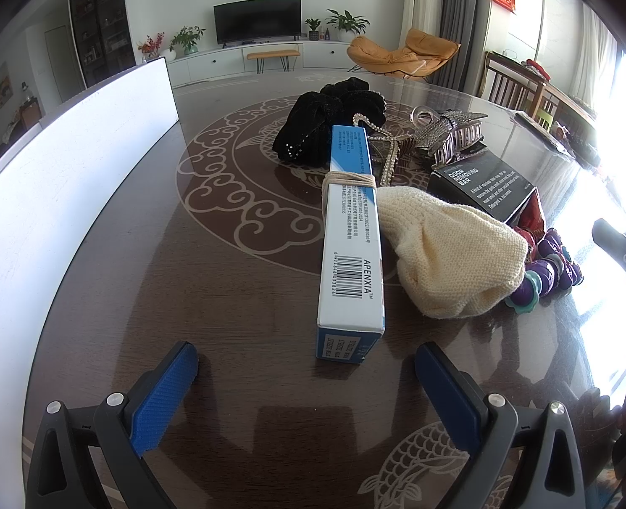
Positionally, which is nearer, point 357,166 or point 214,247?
point 357,166

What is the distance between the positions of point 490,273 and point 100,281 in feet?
0.73

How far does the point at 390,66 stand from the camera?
1.44m

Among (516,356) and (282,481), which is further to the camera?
(516,356)

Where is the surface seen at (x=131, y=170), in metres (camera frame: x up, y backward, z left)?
(0.092, -0.216, 0.191)

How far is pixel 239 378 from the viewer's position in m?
0.10

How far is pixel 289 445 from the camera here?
0.09 m

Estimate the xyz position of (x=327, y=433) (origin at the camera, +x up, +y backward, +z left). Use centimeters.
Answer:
(-7.5, -9.0, -0.7)

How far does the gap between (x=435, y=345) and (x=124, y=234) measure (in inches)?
8.41

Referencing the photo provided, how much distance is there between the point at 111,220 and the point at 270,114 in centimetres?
21.8

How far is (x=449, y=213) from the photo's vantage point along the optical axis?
4.42 inches

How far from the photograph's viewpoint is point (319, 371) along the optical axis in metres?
0.11

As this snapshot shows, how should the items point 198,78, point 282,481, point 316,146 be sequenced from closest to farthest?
point 282,481 < point 316,146 < point 198,78

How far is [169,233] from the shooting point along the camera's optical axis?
15.9cm

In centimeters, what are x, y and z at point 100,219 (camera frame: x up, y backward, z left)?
(3.4, -17.1, 18.7)

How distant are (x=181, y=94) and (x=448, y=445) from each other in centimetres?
61.7

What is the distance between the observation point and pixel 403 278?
11.4cm

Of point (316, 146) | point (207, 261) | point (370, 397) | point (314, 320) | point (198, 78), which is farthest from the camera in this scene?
point (198, 78)

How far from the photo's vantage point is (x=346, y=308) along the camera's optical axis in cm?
8.3

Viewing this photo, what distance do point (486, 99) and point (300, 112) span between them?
2554 mm

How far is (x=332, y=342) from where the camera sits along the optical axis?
3.52 inches

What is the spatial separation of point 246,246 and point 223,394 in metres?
0.09

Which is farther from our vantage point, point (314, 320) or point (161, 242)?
point (161, 242)
